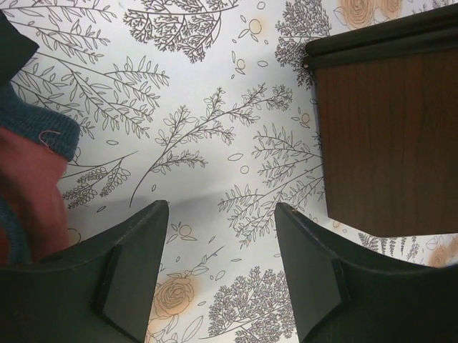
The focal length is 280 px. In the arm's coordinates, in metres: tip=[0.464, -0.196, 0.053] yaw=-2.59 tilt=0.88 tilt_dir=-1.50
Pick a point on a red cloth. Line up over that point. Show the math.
Red cloth: at (32, 169)
Where the gripper would land: (197, 197)
Gap right in the image ≈ -0.083 m
Gap up in the image ≈ 0.024 m
Image right, in the arm's axes = (cos(yaw), sin(yaw)) = (cos(-2.59), sin(-2.59)) = (-0.852, -0.524)
Image up, in the arm's axes = (-sin(yaw), cos(yaw)) = (0.524, -0.852)
Move = gap right × image right + gap up × image up = -0.083 × (-0.852, -0.524) + 0.024 × (0.524, -0.852) = (0.083, 0.023) m
Goal = tip + move = (0.464, -0.196) + (0.083, 0.023) = (0.547, -0.173) m
Length of the move = √(0.083² + 0.023²) = 0.086 m
Lined up before moving (within 0.02 m)? 0.086 ≥ 0.02, so no
